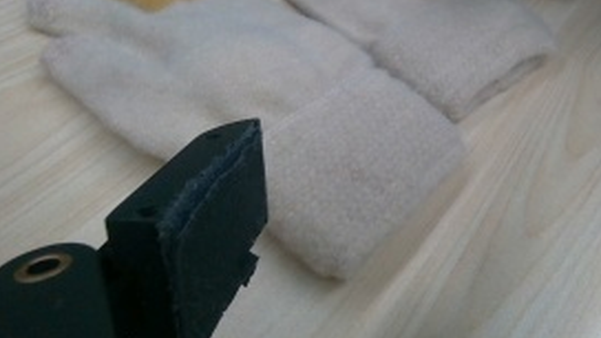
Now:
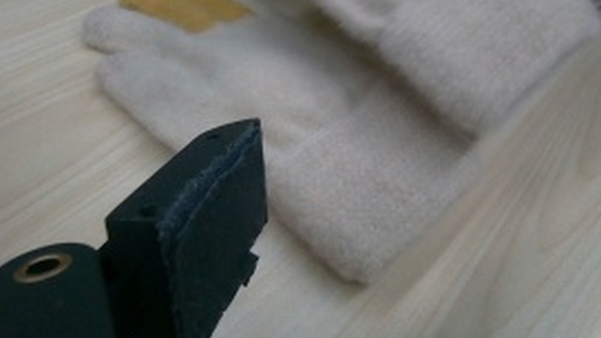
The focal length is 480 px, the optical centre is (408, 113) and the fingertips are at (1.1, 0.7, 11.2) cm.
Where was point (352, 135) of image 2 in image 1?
[325, 120]
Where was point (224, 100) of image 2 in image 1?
[183, 85]
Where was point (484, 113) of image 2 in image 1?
[453, 99]
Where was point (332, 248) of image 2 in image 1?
[305, 243]
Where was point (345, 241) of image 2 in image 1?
[319, 236]
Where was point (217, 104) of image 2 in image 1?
[176, 90]
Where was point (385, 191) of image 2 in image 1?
[361, 179]
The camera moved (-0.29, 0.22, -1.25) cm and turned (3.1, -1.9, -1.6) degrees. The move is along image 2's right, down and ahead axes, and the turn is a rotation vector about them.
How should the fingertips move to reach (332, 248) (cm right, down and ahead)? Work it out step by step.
Same point in image 1: (305, 243)
Lens distortion: small
Corrected for the turn = (305, 243) rotated by (-3.1, 1.9, 1.6) degrees = (316, 268)
Parallax in y = 268 − 248 = 20 px
Pixels from centre = 268 − 113 = 155 px
Depth = (focal length × move down − pixels from centre × move ahead) / parallax = (480 × 0.22 − 155 × (-1.25)) / 20 = (105.6 − (-193.75)) / 20 = 299.35 / 20 = 15.0 cm
Right of the camera = (x − centre x) × depth / focal length = (332 − 408) × 15.0 / 480 = -2.4 cm
Down from the camera = (y − centre y) × depth / focal length = (248 − 113) × 15.0 / 480 = 4.2 cm
From the fingertips = (right, down, depth) − fingertips = (-2.4, 4.2, 15.0) − (1.1, 0.7, 11.2) = (-3.5, 3.5, 3.8) cm
Between the fingers? no
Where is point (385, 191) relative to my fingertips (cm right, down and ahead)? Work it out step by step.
Same point in image 1: (361, 179)
Lens distortion: small
Corrected for the turn = (361, 179) rotated by (-3.1, 1.9, 1.6) degrees = (374, 204)
Parallax in y = 204 − 191 = 13 px
Pixels from centre = 204 − 113 = 91 px
Depth = (focal length × move down − pixels from centre × move ahead) / parallax = (480 × 0.22 − 91 × (-1.25)) / 13 = (105.6 − (-113.75)) / 13 = 219.35 / 13 = 16.9 cm
Right of the camera = (x − centre x) × depth / focal length = (385 − 408) × 16.9 / 480 = -0.8 cm
Down from the camera = (y − centre y) × depth / focal length = (191 − 113) × 16.9 / 480 = 2.7 cm
From the fingertips = (right, down, depth) − fingertips = (-0.8, 2.7, 16.9) − (1.1, 0.7, 11.2) = (-1.9, 2.0, 5.7) cm
Between the fingers? no
